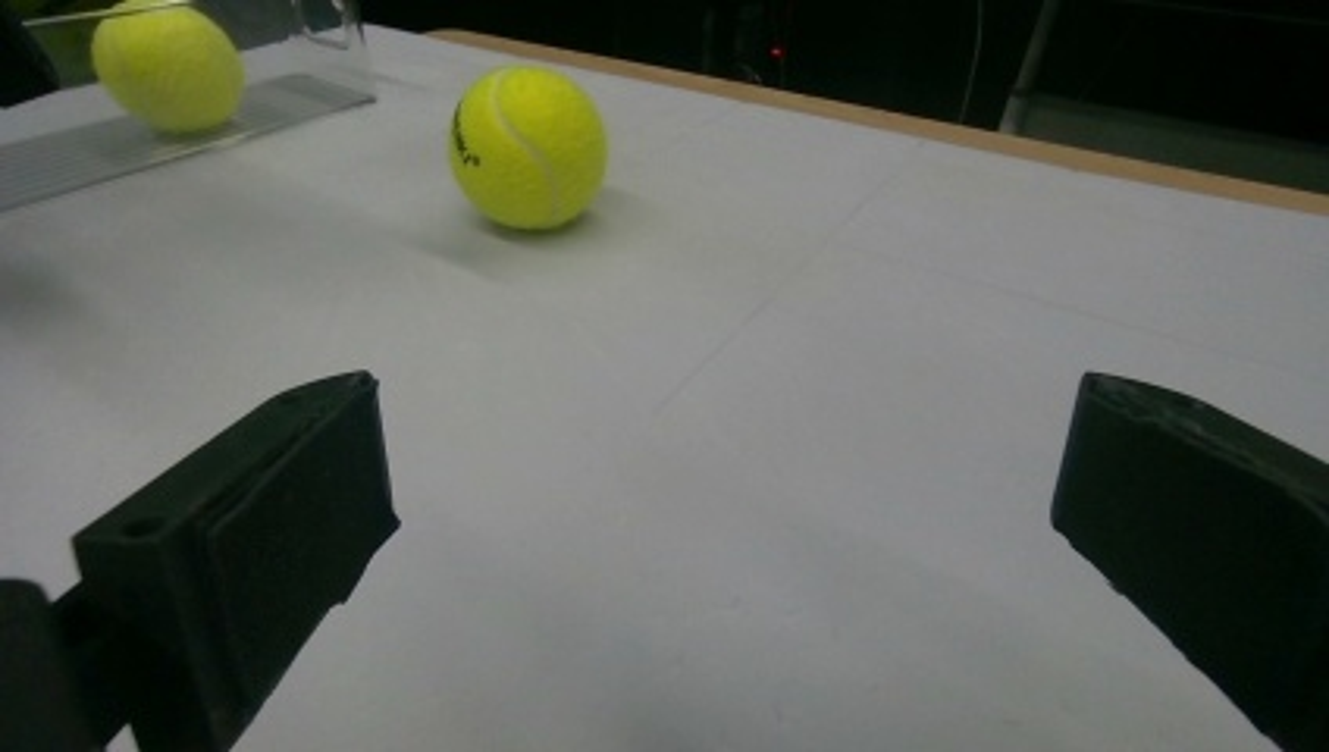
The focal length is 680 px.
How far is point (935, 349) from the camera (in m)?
0.235
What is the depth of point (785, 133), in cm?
39.9
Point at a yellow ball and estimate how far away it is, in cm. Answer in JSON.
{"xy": [528, 148], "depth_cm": 25.8}
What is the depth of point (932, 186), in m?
0.342
